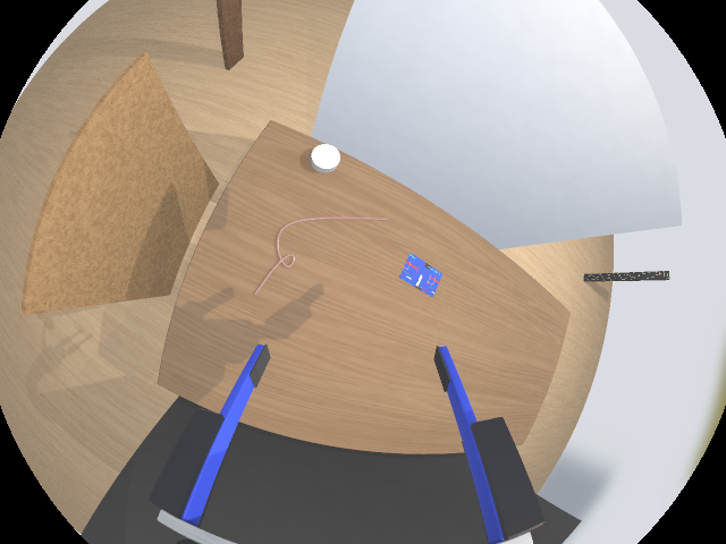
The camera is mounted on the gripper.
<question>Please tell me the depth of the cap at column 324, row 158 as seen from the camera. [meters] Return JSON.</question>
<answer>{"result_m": 0.389}</answer>
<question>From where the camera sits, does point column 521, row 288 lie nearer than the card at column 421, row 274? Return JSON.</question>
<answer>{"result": false}</answer>
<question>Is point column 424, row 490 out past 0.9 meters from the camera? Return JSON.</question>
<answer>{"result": false}</answer>
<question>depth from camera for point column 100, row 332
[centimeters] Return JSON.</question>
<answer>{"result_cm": 68.2}</answer>
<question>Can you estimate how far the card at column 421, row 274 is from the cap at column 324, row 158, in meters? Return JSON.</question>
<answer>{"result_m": 0.283}</answer>
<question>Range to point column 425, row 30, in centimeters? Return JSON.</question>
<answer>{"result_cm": 32.5}</answer>
